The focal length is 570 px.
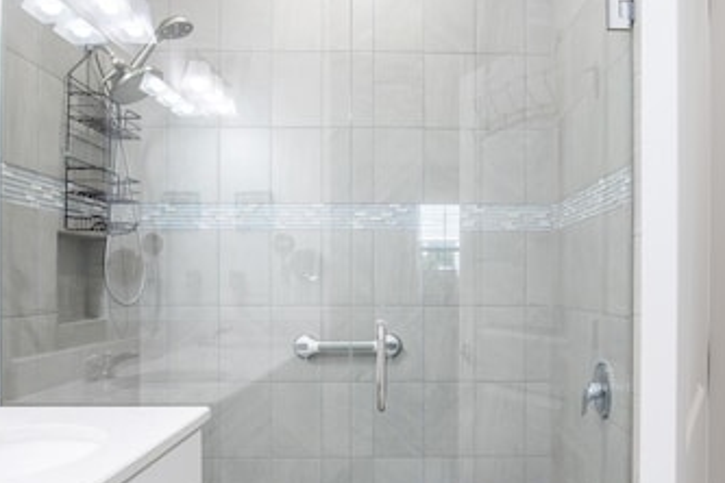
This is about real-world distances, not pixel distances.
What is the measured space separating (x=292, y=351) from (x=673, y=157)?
58.2 inches

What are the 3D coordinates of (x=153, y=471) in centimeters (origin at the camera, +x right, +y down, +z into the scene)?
(-39, 44, 111)

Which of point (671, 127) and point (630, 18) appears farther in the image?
point (630, 18)

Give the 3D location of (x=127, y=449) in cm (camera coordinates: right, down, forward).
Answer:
(-42, 38, 107)

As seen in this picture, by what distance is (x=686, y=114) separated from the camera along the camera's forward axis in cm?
58

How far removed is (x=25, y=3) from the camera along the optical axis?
68.8 inches

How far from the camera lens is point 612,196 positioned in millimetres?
1451

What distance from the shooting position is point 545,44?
70.1 inches

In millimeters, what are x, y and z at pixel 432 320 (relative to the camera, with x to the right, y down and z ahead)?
(236, 261, 1821)

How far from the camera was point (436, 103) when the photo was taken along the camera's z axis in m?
1.84

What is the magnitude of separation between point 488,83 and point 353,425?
46.5 inches

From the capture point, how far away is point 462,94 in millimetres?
1834

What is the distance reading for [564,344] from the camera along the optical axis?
1.65 m

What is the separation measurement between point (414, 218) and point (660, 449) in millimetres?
1324

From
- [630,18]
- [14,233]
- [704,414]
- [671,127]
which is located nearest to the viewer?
[671,127]

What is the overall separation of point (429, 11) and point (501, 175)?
0.57 m

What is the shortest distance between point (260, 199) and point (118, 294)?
0.52 meters

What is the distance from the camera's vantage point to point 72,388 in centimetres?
172

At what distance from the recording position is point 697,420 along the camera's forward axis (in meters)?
0.76

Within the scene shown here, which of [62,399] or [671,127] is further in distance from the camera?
[62,399]

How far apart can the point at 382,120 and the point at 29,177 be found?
39.9 inches

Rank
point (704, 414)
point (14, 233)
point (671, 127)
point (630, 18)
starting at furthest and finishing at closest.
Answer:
point (14, 233)
point (630, 18)
point (704, 414)
point (671, 127)

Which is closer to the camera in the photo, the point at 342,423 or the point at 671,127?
the point at 671,127
